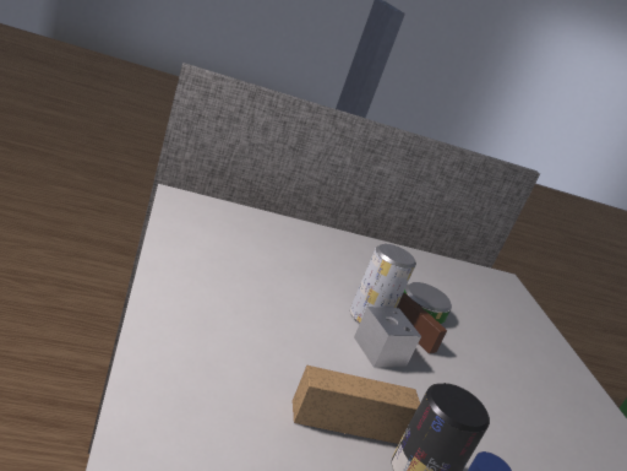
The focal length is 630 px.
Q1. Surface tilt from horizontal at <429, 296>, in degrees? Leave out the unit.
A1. 0

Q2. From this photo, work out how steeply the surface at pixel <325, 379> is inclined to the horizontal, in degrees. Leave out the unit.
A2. 0

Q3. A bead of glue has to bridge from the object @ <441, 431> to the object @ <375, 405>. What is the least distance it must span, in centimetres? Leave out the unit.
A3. 0.7

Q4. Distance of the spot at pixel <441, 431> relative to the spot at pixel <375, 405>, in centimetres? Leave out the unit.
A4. 9.5

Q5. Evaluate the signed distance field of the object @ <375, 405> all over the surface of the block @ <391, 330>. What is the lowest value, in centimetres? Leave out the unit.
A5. 10.5

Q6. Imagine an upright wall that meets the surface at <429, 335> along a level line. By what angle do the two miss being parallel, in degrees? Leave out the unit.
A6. 0

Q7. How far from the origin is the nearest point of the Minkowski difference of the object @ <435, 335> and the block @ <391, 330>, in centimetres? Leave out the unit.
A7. 5.2

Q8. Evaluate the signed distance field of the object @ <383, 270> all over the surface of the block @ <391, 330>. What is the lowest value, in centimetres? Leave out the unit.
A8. 1.6

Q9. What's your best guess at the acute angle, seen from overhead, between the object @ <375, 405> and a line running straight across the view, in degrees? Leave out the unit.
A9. 5

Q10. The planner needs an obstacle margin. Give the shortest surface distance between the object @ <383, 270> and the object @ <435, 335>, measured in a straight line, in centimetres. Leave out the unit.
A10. 1.3

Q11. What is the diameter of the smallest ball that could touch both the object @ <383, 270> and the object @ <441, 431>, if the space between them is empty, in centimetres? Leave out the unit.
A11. 24.3

